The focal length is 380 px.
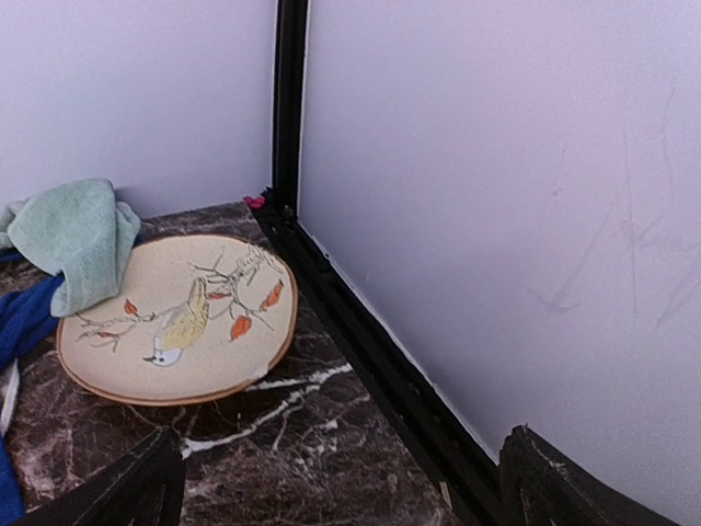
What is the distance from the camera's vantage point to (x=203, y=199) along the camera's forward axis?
1.614 feet

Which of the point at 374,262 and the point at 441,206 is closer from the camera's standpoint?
the point at 441,206

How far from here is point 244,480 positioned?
190 mm

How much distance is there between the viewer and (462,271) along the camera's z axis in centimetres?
26.3

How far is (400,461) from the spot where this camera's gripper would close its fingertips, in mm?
140

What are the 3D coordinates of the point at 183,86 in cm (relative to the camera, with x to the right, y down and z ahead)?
(-19.1, -21.7, 39.6)

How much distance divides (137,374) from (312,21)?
1.365 feet

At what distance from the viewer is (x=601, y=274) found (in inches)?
6.38

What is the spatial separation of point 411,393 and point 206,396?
0.530ft

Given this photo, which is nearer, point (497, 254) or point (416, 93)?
point (497, 254)

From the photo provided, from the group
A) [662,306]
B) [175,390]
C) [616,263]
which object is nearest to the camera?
[662,306]

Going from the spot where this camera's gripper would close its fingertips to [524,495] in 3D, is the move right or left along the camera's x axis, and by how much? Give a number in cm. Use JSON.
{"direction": "right", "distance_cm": 4.9}

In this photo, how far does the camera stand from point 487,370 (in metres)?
0.251

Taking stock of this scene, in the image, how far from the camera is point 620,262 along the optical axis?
0.497 ft

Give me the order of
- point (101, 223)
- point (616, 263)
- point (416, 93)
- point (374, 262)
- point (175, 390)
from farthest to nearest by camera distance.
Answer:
point (374, 262)
point (101, 223)
point (416, 93)
point (175, 390)
point (616, 263)

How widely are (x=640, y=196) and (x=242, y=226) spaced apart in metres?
0.389

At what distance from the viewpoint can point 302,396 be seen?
9.67 inches

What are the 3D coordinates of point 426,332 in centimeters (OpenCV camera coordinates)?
(7.4, 5.9, 31.4)

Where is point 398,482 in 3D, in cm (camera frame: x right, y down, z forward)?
(3.5, 13.1, 19.7)

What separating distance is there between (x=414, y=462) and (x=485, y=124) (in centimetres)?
21.8

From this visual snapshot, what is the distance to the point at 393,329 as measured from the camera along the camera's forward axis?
1.179 ft

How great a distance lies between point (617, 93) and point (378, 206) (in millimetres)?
238

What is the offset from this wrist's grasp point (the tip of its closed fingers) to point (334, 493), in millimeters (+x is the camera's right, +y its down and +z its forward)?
(-4, 80, 95)

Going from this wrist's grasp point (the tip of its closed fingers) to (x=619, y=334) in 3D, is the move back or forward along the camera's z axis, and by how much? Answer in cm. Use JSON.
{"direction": "forward", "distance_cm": 6.2}

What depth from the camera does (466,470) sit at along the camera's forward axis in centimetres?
21.2

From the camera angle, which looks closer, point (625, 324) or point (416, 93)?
point (625, 324)

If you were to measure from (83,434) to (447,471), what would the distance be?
24.3cm
